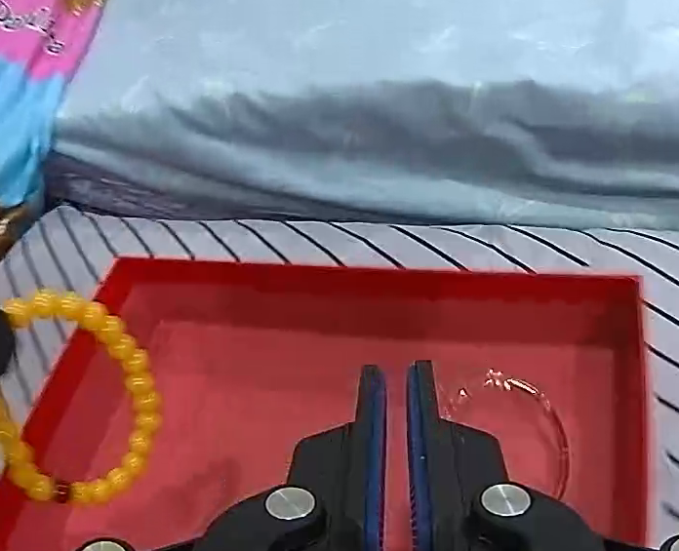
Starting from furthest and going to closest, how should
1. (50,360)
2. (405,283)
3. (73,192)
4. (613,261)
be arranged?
(73,192)
(50,360)
(613,261)
(405,283)

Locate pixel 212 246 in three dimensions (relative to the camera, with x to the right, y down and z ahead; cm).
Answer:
(-7.5, -1.7, 34.9)

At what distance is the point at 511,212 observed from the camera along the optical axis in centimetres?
37.7

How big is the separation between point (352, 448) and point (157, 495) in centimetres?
18.7

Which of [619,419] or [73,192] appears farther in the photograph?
[73,192]

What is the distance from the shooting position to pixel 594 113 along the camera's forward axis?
1.038ft

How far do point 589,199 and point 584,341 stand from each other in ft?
0.499

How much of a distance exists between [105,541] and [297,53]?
38.6 centimetres

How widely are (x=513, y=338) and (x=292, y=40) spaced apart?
286 millimetres

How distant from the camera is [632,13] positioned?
348 millimetres

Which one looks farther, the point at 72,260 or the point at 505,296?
the point at 72,260

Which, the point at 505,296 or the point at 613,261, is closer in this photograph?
the point at 505,296

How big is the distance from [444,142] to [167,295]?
0.630 ft

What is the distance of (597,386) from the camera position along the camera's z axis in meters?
0.226

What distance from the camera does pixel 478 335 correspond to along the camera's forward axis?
0.827 ft

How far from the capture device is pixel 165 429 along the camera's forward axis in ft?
0.886

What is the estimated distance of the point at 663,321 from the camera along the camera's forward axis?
0.237m

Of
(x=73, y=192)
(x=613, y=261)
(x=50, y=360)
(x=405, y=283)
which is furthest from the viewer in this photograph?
(x=73, y=192)

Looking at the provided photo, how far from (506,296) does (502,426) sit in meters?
0.052

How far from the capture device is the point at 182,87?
1.364 feet

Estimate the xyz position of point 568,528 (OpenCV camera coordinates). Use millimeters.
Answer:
(29, 34, 71)

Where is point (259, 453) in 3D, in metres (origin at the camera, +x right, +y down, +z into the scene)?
(-0.035, 0.077, 0.251)

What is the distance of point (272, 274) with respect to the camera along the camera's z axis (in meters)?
0.259
